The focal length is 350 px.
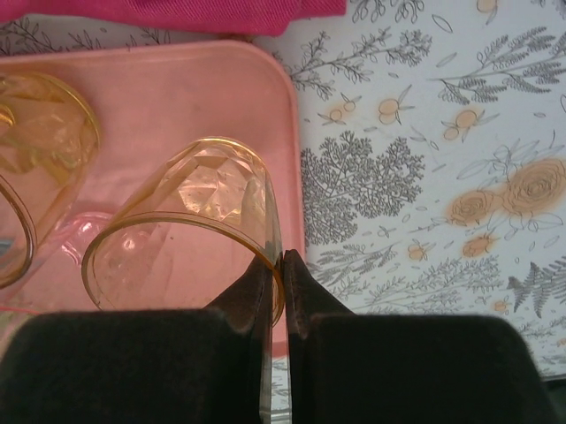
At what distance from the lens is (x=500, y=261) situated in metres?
0.270

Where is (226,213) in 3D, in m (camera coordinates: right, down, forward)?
(-0.021, 0.001, 0.125)

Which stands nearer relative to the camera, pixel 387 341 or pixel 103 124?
pixel 387 341

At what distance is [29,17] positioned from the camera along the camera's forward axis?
17.0 centimetres

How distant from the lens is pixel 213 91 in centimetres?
19.0

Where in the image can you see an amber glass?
(190, 221)

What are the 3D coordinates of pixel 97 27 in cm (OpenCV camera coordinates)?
(-9.4, -9.2, 17.3)

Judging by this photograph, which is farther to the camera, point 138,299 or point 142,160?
point 142,160

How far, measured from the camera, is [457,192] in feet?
0.763

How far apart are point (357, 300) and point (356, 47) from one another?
20.0 cm

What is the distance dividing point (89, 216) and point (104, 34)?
0.121 metres

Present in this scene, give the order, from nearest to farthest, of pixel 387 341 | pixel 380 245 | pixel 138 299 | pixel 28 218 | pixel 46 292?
pixel 387 341 < pixel 28 218 < pixel 138 299 < pixel 380 245 < pixel 46 292

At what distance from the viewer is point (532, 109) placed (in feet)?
0.657

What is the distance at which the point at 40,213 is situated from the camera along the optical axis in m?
0.136

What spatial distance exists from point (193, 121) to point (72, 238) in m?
0.132

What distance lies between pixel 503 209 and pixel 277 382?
0.905 ft

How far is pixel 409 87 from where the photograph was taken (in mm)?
193

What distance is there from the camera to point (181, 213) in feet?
0.386
